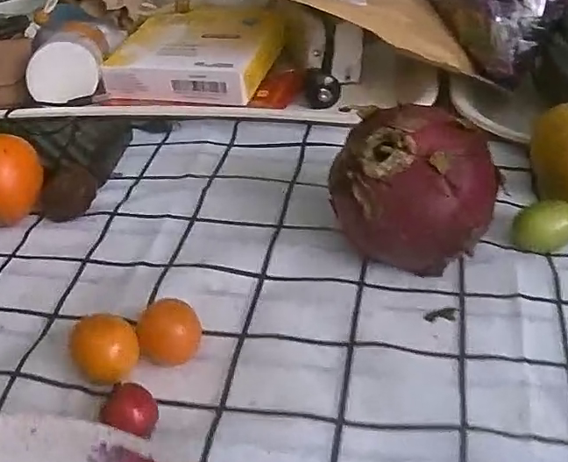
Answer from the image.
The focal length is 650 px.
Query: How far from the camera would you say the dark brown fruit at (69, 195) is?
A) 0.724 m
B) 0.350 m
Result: B) 0.350 m
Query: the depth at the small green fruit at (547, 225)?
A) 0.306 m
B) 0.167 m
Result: A) 0.306 m
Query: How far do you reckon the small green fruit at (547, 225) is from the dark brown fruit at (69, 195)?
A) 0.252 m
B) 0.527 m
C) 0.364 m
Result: A) 0.252 m
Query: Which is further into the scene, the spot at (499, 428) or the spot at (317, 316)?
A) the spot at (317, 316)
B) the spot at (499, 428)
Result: A) the spot at (317, 316)
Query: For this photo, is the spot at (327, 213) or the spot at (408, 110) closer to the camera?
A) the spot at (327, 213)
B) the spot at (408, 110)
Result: B) the spot at (408, 110)
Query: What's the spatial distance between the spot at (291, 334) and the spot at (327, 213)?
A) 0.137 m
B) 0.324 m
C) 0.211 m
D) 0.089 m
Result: D) 0.089 m
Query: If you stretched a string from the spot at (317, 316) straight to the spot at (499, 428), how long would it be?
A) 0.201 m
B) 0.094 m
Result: B) 0.094 m
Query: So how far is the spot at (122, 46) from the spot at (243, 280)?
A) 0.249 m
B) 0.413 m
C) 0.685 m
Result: A) 0.249 m
